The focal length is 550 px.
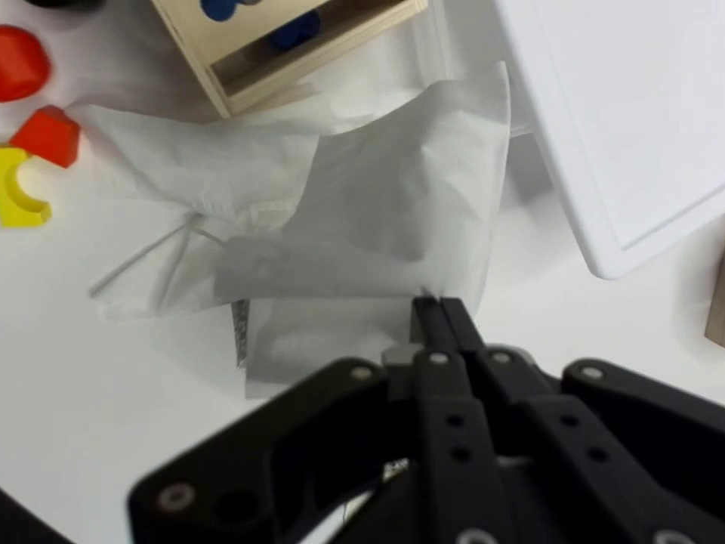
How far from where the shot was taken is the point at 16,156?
0.39 metres

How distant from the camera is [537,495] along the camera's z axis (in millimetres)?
90

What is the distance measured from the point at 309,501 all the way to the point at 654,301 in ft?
2.08

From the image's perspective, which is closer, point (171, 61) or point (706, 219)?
point (171, 61)

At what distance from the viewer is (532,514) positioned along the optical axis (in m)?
0.09

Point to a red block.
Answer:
(1, 64)

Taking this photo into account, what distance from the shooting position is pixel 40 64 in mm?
372

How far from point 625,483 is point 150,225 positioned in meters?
0.44

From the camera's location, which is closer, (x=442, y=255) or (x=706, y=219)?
(x=442, y=255)

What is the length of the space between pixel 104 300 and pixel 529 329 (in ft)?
1.42

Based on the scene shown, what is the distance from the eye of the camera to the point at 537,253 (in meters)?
0.58

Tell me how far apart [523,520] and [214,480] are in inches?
1.89

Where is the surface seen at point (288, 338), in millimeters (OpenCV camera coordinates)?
(-24, 21, 176)

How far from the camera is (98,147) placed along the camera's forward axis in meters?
0.43

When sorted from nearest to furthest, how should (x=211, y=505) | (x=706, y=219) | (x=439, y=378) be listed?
(x=211, y=505) → (x=439, y=378) → (x=706, y=219)

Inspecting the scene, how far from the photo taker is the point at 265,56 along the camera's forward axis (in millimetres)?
397

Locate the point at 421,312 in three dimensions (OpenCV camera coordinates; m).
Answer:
(0.016, 0.011, 0.158)

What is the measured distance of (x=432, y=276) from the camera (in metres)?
0.17
